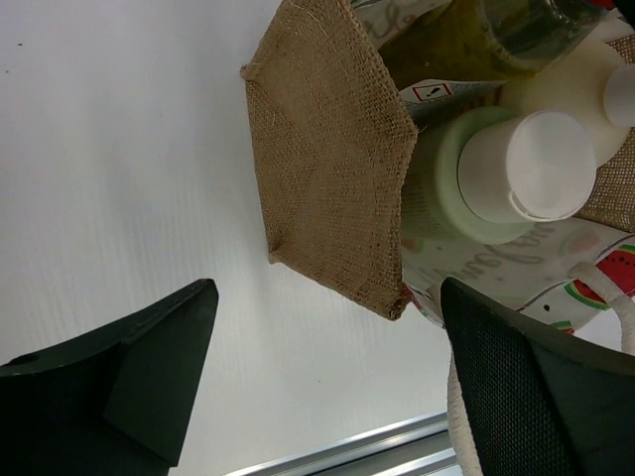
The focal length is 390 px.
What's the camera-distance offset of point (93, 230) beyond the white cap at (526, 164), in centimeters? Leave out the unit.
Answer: 9.1
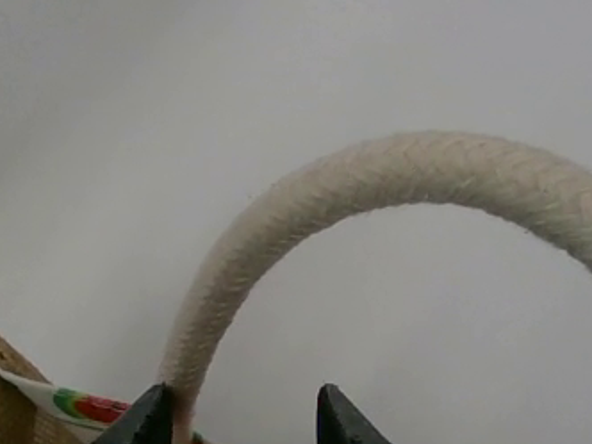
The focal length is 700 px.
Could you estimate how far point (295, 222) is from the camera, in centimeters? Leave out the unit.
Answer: 9.6
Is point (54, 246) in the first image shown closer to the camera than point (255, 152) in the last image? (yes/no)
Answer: Yes
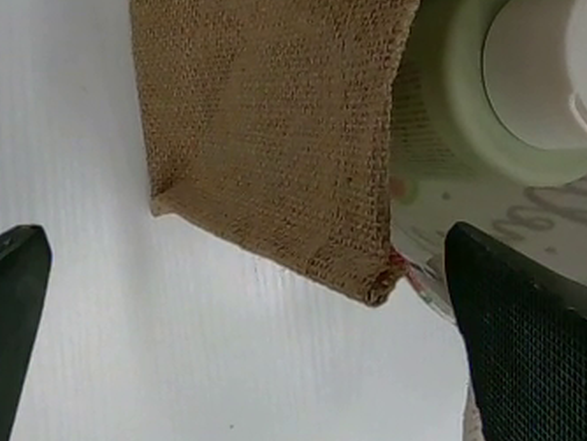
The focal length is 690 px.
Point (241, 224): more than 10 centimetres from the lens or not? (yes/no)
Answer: Yes
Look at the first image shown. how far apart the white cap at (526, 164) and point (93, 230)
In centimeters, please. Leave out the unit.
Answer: 25.4
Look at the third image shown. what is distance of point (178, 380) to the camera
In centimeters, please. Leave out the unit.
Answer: 31.1
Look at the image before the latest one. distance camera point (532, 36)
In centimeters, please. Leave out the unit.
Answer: 44.4
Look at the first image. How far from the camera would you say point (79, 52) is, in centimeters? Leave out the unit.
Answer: 23.8
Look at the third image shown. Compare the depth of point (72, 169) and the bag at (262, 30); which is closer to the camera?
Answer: bag at (262, 30)
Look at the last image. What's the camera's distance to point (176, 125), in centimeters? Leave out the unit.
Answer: 26.5
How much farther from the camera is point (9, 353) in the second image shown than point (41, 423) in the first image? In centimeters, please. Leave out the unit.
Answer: 11.2
